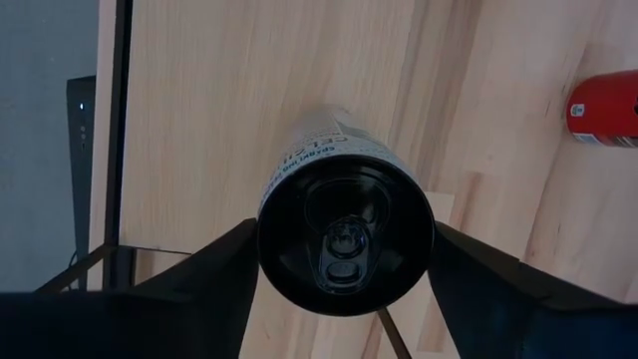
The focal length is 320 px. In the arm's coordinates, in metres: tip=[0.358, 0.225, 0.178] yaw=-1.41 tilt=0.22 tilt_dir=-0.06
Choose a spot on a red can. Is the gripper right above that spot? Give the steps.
Red can: pixel (601, 109)
Where the gripper would land: (351, 239)
Gap right in the picture ≈ 0.234 m
Gap up in the picture ≈ 0.057 m
Picture right, in the arm's axes = (cos(yaw), sin(yaw)) = (cos(-1.41), sin(-1.41)) = (0.160, -0.987)
Picture up, in the arm's axes = (-sin(yaw), cos(yaw)) = (0.987, 0.160)
Move = gap right * picture right + gap up * picture up = 0.234 * (0.160, -0.987) + 0.057 * (0.987, 0.160) = (0.094, -0.222) m
New position = tip + move = (0.358, 0.225) + (0.094, -0.222) = (0.452, 0.003) m
Distance to move = sqrt(0.094^2 + (-0.222)^2) = 0.241 m
Lined up (within 0.02 m)? 0.241 >= 0.02, so no
